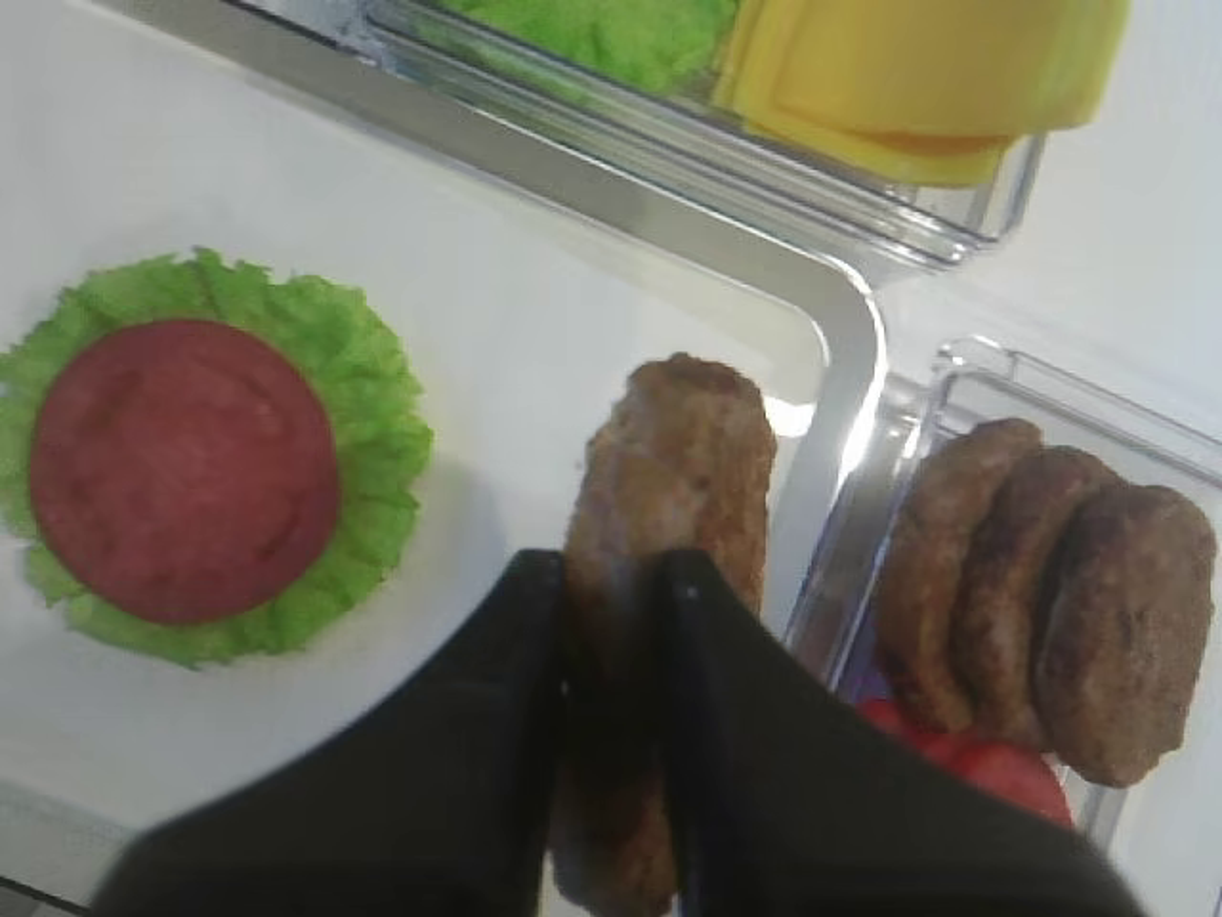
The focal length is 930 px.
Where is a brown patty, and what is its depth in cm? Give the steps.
Position in the image: (1131, 612)
Opposite edges: (1090, 778), (1160, 487)
Size in the image = sqrt((1160 - 1090)^2 + (778 - 487)^2) = 299 px
Physical size ≈ 8.5 cm
Depth = focal length * physical size / size in the image = 930 * 8.5 / 299 = 26.4 cm
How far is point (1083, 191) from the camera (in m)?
0.329
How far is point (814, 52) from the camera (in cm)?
28.0
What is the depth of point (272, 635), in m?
0.268
